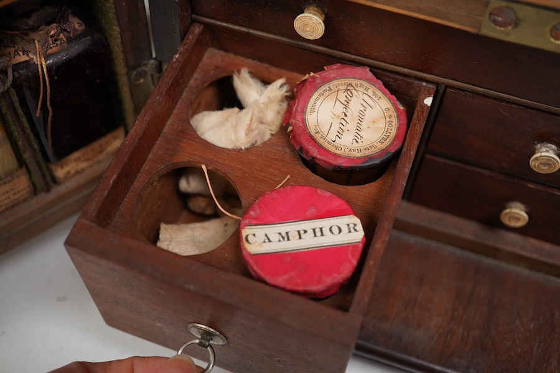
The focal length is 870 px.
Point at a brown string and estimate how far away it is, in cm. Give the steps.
Location: (44, 74)
Edges: (35, 39), (51, 151)
Apparent size = √((51 − 35)² + (151 − 39)²) = 113 px
Physical size ≈ 4.2 cm
Distance from the camera = focal length × physical size / apparent size = 870 × 4.2 / 113 = 32.3 cm
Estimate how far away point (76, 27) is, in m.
0.33
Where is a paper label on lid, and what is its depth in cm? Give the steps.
Location: (302, 235)
Edges: (244, 240), (362, 229)
Apparent size = √((362 − 244)² + (240 − 229)²) = 119 px
Physical size ≈ 4.1 cm
Distance from the camera = focal length × physical size / apparent size = 870 × 4.1 / 119 = 30.0 cm
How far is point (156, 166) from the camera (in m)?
0.32
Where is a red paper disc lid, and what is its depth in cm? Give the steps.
Location: (302, 240)
Edges: (239, 225), (359, 255)
Apparent size = √((359 − 239)² + (255 − 225)²) = 124 px
Physical size ≈ 4.2 cm
Distance from the camera = focal length × physical size / apparent size = 870 × 4.2 / 124 = 29.5 cm
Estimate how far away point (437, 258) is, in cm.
39.2
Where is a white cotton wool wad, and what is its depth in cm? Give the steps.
Location: (247, 117)
Edges: (204, 138), (289, 87)
Apparent size = √((289 − 204)² + (138 − 87)²) = 99 px
Physical size ≈ 3.8 cm
Distance from the camera = focal length × physical size / apparent size = 870 × 3.8 / 99 = 33.4 cm
